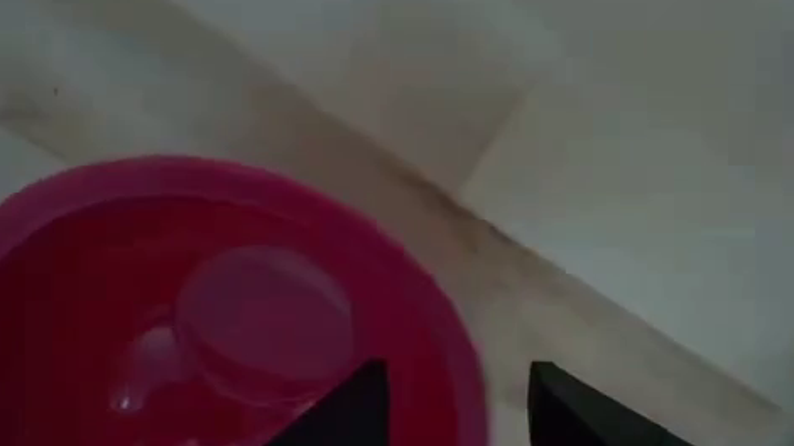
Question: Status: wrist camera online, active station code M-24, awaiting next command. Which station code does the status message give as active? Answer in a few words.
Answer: Station code M-24

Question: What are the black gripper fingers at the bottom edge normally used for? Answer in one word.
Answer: Grasping

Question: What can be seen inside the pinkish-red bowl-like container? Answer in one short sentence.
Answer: A rounded pinkish-red object is inside the container.

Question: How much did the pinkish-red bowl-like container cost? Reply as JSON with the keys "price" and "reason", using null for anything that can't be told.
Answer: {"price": null, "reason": "The photo doesn't show what the container cost."}

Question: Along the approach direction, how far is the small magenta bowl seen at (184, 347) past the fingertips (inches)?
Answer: Along the tool axis, the small magenta bowl seen at (184, 347) sits beyond the tool tip by 1.2 inches.

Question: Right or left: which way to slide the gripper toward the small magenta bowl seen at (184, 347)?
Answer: The small magenta bowl seen at (184, 347) is positioned to the gripper's left.

